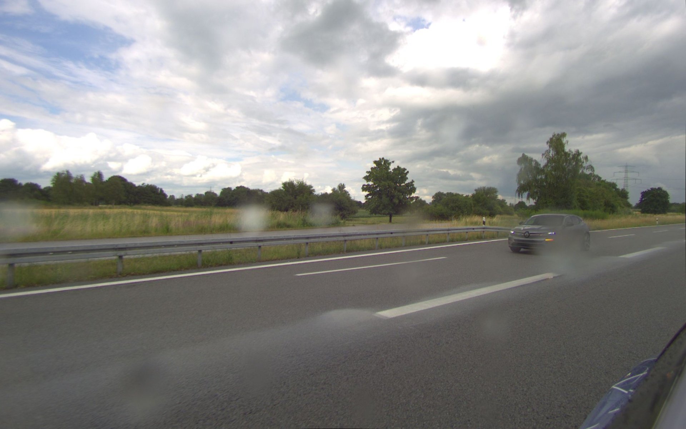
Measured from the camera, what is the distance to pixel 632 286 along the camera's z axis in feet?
23.6

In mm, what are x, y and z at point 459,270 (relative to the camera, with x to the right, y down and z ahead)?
(3086, 1471, 9065)

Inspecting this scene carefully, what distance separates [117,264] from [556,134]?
8112cm

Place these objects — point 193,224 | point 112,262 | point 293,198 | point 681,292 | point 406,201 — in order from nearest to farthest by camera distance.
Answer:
point 681,292 → point 112,262 → point 193,224 → point 406,201 → point 293,198

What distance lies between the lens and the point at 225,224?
22.0 m

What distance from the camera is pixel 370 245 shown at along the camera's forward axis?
1560 centimetres

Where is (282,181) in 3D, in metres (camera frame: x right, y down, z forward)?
(-9.88, -4.99, 62.55)

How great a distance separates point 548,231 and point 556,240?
1.33 ft

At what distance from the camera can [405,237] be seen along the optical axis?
17209mm

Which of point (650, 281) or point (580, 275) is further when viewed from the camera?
point (580, 275)

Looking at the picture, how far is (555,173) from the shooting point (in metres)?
71.7

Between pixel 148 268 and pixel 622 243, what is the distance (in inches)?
798

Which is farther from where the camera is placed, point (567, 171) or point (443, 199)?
point (567, 171)

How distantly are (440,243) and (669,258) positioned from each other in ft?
26.3

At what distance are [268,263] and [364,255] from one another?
11.6 ft

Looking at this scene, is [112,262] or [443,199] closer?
[112,262]

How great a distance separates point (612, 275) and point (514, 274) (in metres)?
2.37

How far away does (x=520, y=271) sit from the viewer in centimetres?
884

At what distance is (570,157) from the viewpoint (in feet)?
239

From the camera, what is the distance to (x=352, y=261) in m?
10.9

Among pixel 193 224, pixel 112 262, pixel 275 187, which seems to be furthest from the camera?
pixel 275 187

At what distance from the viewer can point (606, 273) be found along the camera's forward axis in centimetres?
870

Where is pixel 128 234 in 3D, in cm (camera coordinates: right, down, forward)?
(-1021, 113, 1728)
